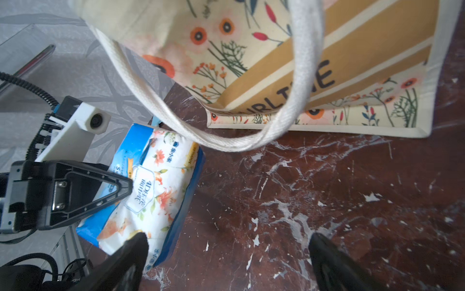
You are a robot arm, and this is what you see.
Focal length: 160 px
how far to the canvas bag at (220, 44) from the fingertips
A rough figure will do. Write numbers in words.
one hundred thirty-nine millimetres

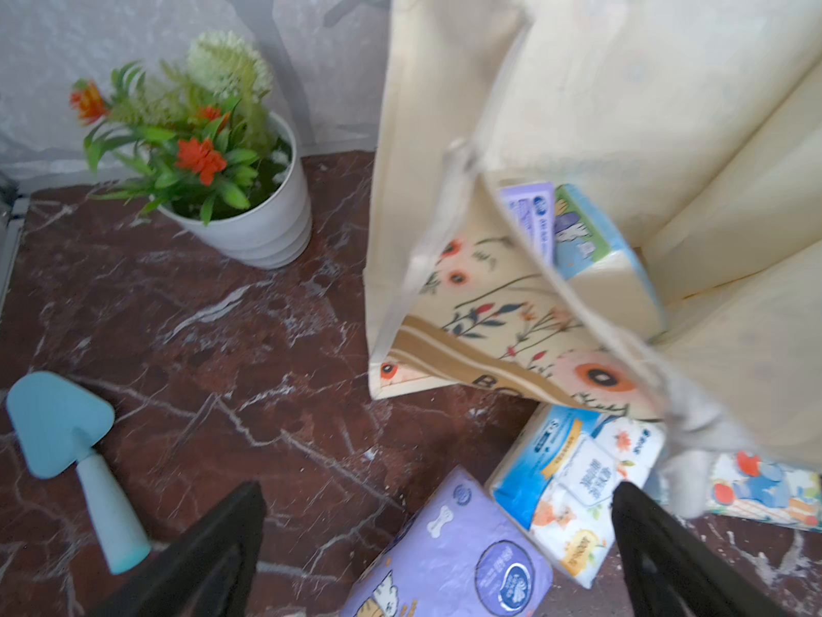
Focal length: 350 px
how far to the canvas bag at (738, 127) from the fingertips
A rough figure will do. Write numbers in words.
three hundred thirty-four millimetres

